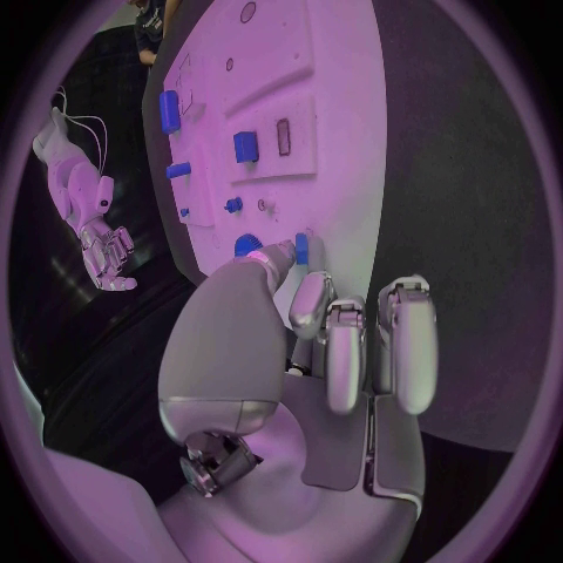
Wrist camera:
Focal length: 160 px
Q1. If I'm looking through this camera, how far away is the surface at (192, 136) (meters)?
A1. Estimated at 0.188 meters.

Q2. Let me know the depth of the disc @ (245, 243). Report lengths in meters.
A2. 0.203 meters, roughly.

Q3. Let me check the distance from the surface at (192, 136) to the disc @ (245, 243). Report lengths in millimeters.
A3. That's roughly 173 millimeters.

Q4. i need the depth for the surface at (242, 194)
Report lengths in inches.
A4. It's roughly 7.3 inches from the lens.

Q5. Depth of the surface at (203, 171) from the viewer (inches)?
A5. Its depth is about 8.1 inches.

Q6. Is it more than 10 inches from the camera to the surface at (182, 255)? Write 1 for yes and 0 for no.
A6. 1

